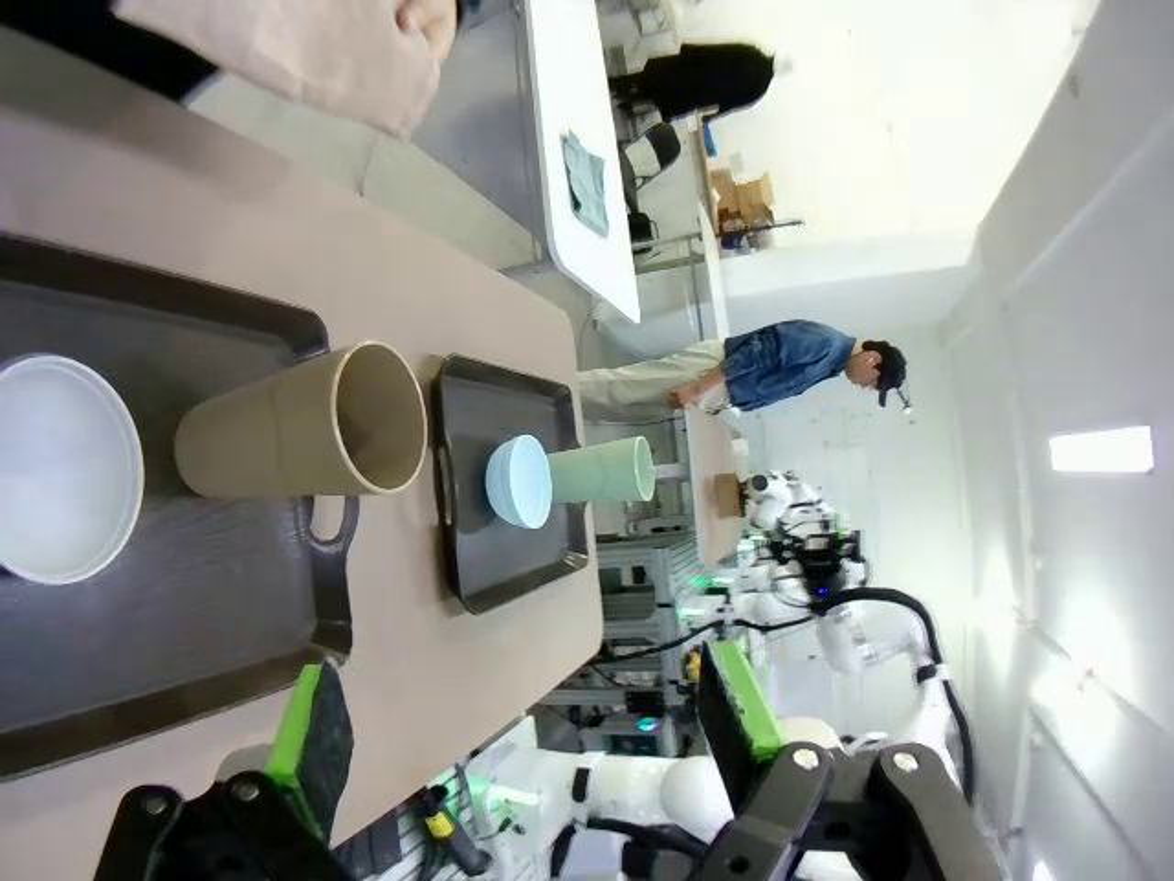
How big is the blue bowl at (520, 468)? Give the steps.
Physical span ≈ 10.4 cm
Opposite edges: (519, 437), (519, 525)
Span in pixels = 525 − 437 = 88 px
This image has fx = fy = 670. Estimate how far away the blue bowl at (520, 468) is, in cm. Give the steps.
Depth = focal length × physical span ÷ span in pixels = 670 × 10.4 ÷ 88 = 79.2 cm
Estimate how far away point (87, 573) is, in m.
0.273
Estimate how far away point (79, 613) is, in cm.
30.7
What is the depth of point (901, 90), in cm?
384.0
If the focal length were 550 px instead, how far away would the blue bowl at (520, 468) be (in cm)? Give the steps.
Depth = focal length × physical span ÷ span in pixels = 550 × 10.4 ÷ 88 = 65.0 cm
